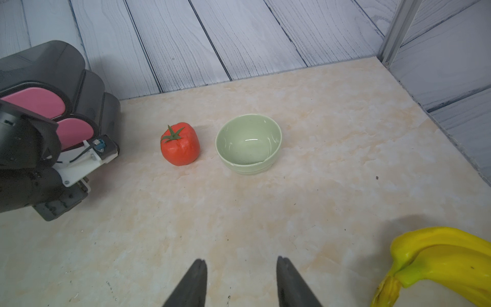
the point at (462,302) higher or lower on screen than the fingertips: Lower.
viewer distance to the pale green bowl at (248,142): 0.34 meters.
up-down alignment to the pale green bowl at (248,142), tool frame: 0.03 meters down.
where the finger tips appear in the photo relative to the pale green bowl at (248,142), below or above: Below.
